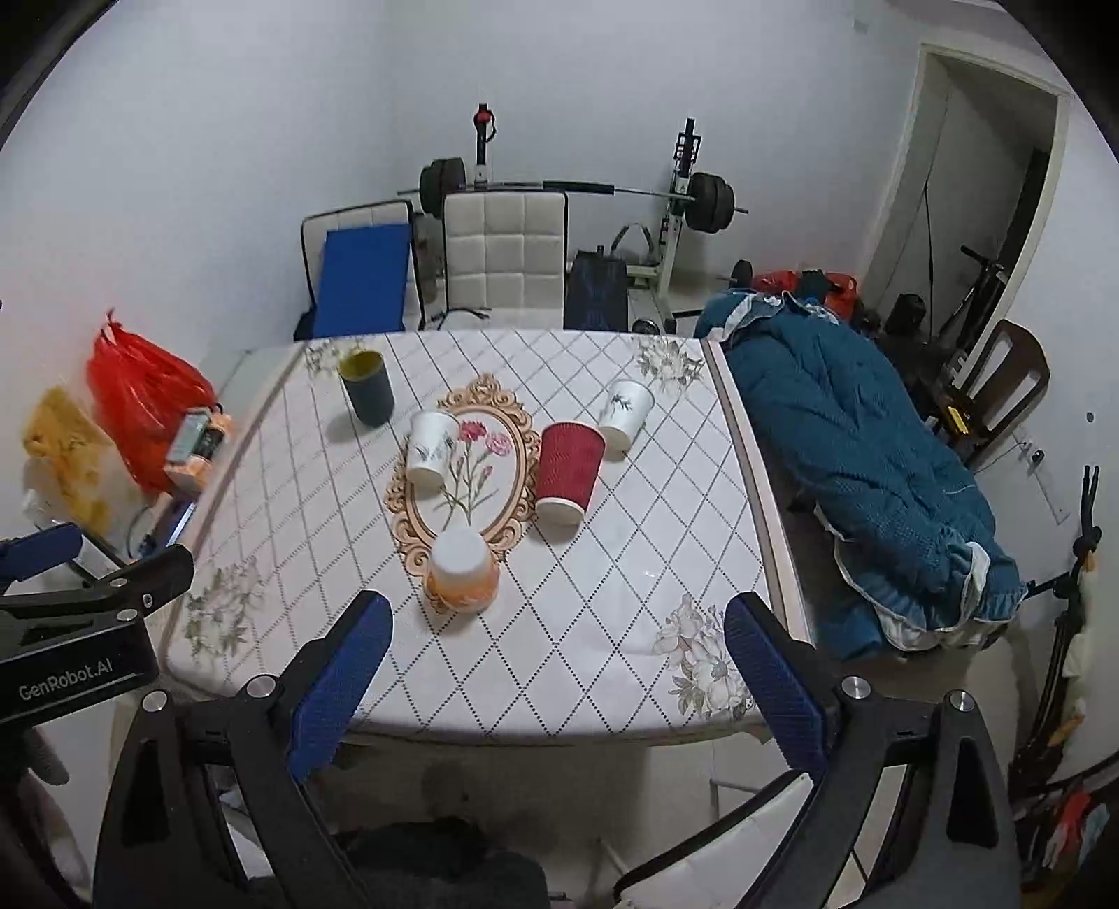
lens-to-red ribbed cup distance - 52.6 cm.
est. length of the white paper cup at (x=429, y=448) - 11.4 cm.
